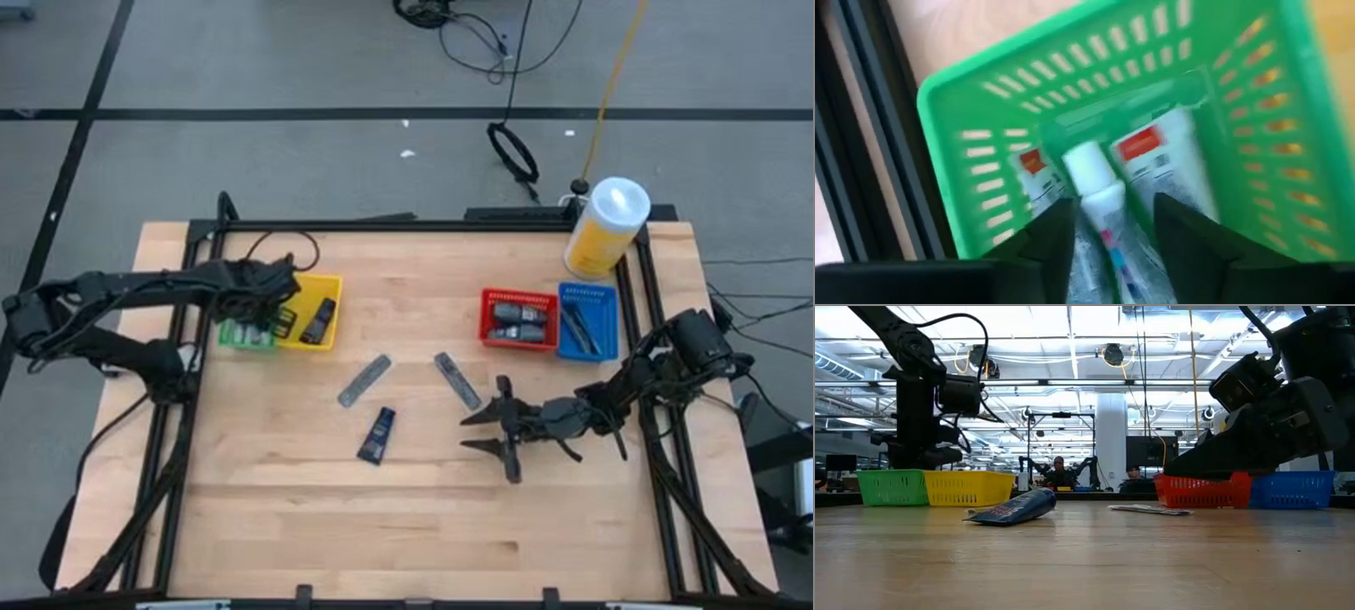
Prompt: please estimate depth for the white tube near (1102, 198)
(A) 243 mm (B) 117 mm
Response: B

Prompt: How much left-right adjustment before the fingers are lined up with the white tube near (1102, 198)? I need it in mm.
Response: 4 mm left

